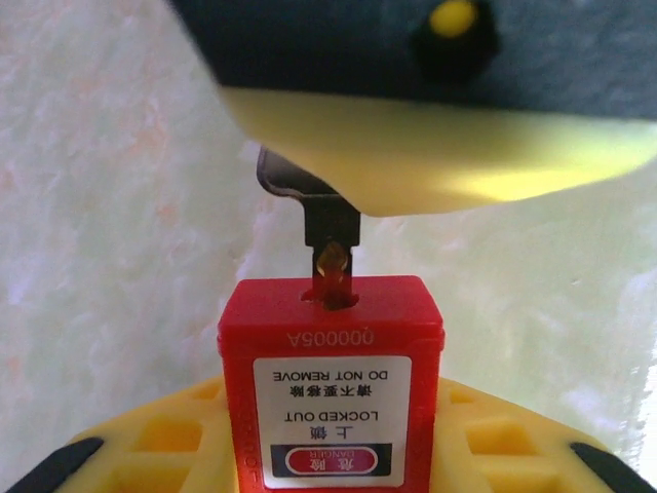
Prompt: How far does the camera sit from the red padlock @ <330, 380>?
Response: 6.9 cm

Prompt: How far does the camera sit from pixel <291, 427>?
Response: 7.2 cm

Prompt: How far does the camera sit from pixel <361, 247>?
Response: 17.1 cm

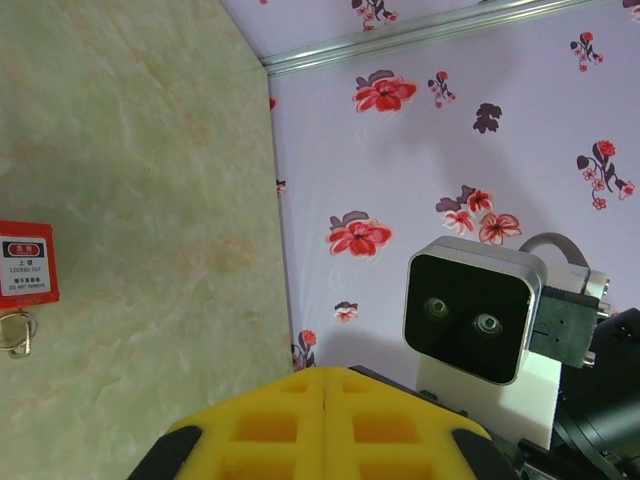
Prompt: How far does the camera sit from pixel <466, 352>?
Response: 14.0 cm

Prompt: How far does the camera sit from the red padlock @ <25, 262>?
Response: 20.4 cm

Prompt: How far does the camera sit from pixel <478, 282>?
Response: 12.9 cm

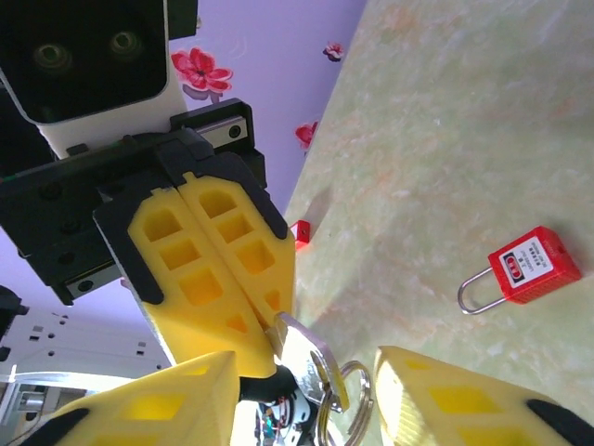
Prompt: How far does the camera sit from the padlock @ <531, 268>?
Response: 24.7 cm

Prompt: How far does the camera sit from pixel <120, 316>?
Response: 71.3 cm

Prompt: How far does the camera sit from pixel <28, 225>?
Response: 11.7 cm

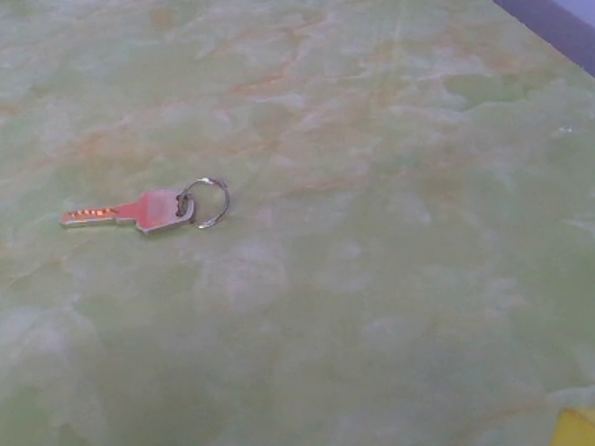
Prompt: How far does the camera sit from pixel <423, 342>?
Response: 18.4 cm

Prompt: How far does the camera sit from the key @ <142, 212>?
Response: 21.8 cm

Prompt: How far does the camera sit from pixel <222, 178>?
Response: 23.4 cm

